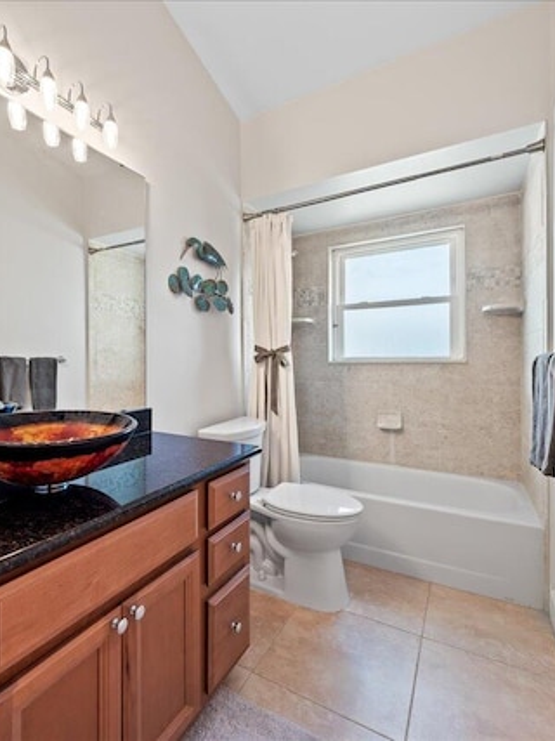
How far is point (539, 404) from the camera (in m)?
1.342
